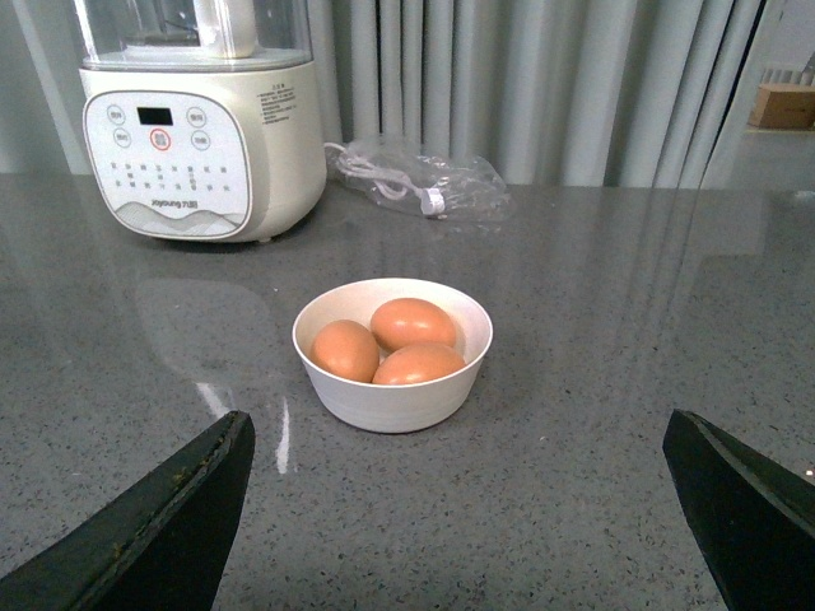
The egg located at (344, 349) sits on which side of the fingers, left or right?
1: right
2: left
2
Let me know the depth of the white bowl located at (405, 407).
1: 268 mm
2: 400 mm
1
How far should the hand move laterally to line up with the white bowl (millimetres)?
Left by 10 mm
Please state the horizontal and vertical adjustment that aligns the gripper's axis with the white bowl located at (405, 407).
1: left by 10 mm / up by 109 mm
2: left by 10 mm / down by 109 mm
2
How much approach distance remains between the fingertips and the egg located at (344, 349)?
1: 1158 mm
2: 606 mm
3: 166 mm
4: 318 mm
3
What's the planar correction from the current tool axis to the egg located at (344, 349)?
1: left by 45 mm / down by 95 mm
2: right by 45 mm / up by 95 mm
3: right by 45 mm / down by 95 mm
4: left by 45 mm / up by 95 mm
1
